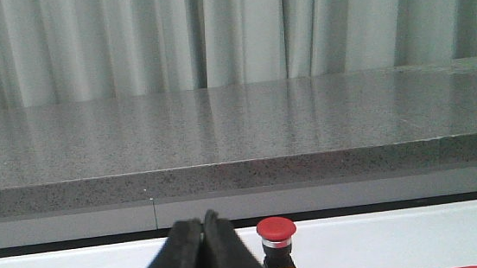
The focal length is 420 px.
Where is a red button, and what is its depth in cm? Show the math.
Location: (274, 228)
Edges: (257, 229), (295, 229)
Size in the image = 295 - 257 = 38 px
True size: about 3.8 cm
Depth = focal length * true size / size in the image = 420 * 3.8 / 38 = 42.0 cm
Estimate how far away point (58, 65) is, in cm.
112.9
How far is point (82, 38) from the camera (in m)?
1.079
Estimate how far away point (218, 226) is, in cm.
11.4
